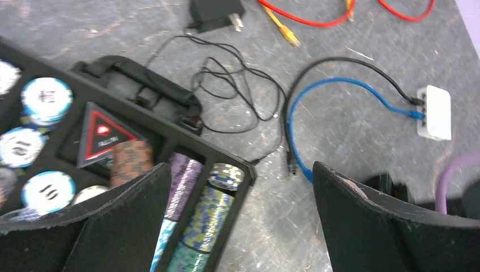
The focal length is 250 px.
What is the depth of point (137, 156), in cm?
24.6
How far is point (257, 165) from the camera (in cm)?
37.4
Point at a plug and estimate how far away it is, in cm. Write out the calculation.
Position in the image: (215, 14)
Edge pixels: (191, 16), (242, 16)
Size in pixels = 242 − 191 = 51 px
Actual size ≈ 7.5 cm
Depth = focal length × actual size ÷ size in pixels = 250 × 7.5 ÷ 51 = 36.8 cm
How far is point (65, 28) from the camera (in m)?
0.31
